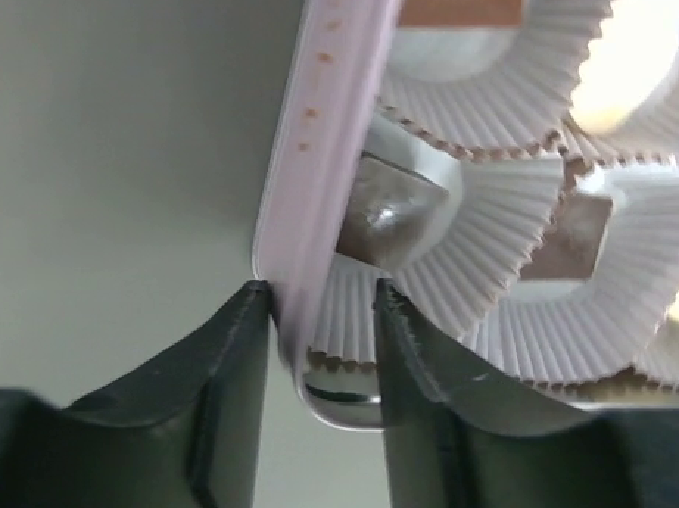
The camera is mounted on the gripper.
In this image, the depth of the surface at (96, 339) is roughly 17 centimetres.
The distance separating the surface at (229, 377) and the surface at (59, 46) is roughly 10 centimetres.
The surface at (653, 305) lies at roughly 17 centimetres from the camera.
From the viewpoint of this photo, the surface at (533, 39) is 13 centimetres away.
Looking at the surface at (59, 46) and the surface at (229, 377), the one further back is the surface at (59, 46).
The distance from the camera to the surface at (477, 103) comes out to 14 centimetres.
